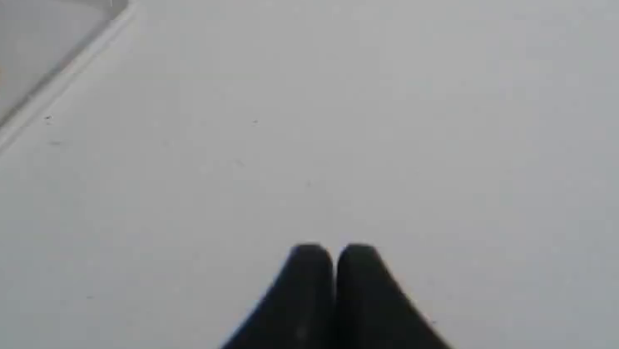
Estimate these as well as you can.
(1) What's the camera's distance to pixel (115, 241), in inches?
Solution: Somewhere near 14.0 inches.
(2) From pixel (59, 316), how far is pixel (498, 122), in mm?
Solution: That's roughly 265 millimetres.
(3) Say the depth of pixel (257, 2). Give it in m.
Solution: Pixel (257, 2) sits about 0.550 metres away.
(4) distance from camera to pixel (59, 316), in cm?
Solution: About 31.8 centimetres from the camera.
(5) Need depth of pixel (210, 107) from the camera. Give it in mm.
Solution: 446 millimetres or so.
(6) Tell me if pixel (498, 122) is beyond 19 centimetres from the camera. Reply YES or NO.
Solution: YES
